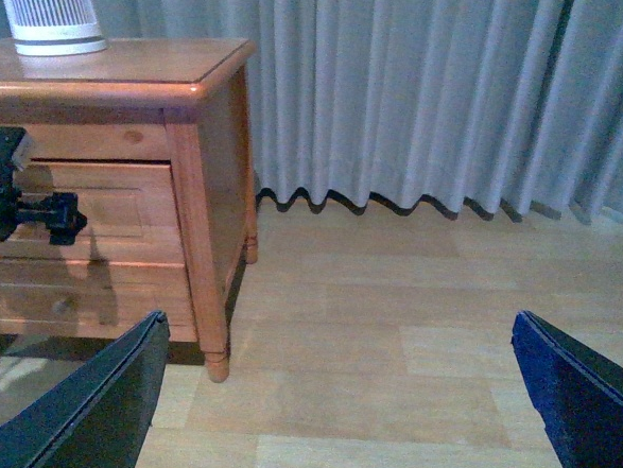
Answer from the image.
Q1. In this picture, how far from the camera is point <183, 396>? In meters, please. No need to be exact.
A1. about 0.70 meters

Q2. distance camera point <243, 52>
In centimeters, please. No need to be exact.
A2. about 70 centimeters

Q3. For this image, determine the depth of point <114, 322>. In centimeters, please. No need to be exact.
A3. about 64 centimeters

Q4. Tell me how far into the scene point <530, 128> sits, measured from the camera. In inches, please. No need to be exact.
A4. about 43 inches

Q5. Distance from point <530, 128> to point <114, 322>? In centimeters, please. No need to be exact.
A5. about 106 centimeters

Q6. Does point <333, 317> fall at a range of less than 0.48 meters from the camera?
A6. no

